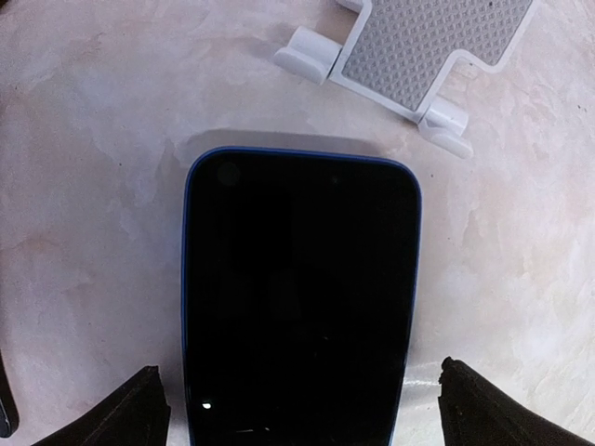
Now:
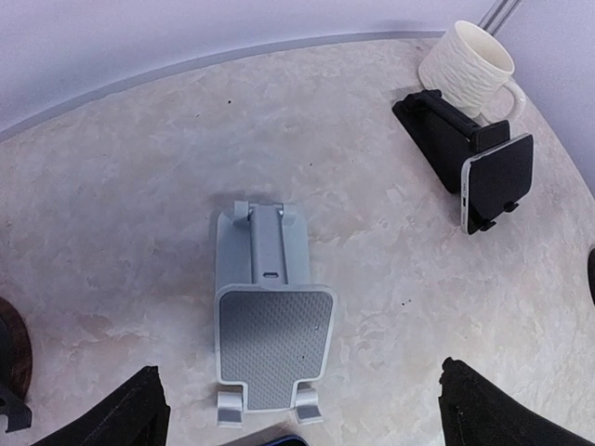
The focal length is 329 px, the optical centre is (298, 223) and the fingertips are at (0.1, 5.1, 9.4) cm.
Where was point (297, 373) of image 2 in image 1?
[465, 37]
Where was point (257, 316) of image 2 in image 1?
out of view
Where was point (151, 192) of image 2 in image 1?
out of view
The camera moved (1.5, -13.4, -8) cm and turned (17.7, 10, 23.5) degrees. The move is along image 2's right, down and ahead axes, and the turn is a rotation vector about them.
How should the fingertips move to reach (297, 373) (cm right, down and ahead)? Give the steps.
Same point in image 1: (465, 37)
Lens distortion: too large to triangulate
Depth by eye ≈ 18.3 cm
Right of the camera ≈ -0.1 cm
Down from the camera ≈ 8.9 cm
Offset = (right, down, depth) - fingertips = (-0.1, 8.9, 18.3) - (0.1, 5.1, 9.4) = (-0.2, 3.8, 8.9) cm
Would the fingertips close on that exact spot? no
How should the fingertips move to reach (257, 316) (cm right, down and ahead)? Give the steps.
Same point in image 1: out of view, so can't triangulate
Depth by eye ≈ 16.5 cm
Right of the camera = (x - centre x) · depth / focal length = (257 - 298) · 16.5 / 329 = -2.1 cm
Down from the camera = (y - centre y) · depth / focal length = (316 - 223) · 16.5 / 329 = 4.7 cm
Offset = (right, down, depth) - fingertips = (-2.1, 4.7, 16.5) - (0.1, 5.1, 9.4) = (-2.2, -0.4, 7.1) cm
Would the fingertips close on that exact spot? no
